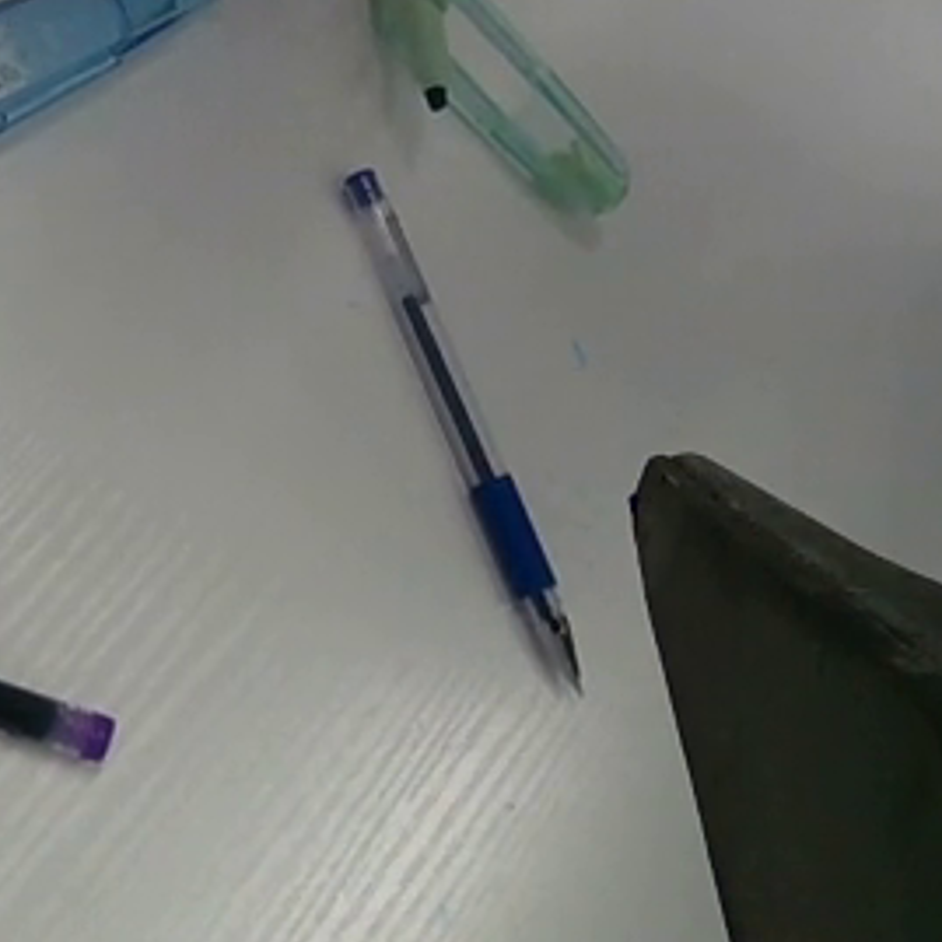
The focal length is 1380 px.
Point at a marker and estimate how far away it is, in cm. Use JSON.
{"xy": [33, 716], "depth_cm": 27.0}
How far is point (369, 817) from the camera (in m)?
0.29
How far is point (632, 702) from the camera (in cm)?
33.2
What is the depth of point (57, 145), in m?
0.32
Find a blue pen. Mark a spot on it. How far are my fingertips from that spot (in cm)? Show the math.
Where the fingertips would meet: pixel (243, 481), depth: about 14.9 cm
Blue pen: pixel (502, 513), depth: about 32.9 cm
Ahead = object depth - fingertip depth = 32.9 - 14.9 = 18.0 cm
Right of the fingertips: about 5.5 cm
Down from the fingertips: about 2.7 cm
Straight-line distance = sqrt(ahead^2 + right^2 + down^2) = sqrt(18.0^2 + 5.5^2 + 2.7^2) = 19.0 cm
